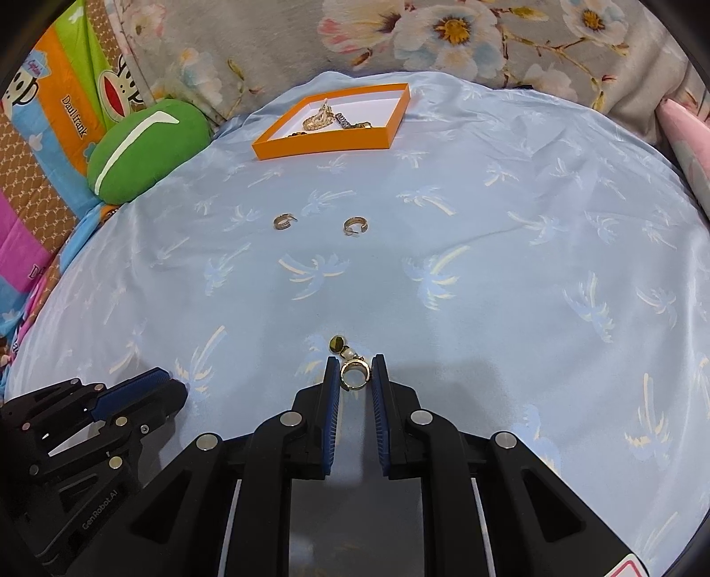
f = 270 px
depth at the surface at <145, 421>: 9.5 centimetres.
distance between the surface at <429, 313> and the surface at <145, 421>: 16.0 centimetres.
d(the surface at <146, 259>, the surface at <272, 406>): 25.3 centimetres.
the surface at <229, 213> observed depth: 26.3 centimetres.
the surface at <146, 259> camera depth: 24.5 centimetres.
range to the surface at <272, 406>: 12.3 centimetres.
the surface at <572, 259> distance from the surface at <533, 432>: 12.4 centimetres.
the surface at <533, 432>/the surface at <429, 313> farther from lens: The surface at <429, 313>.
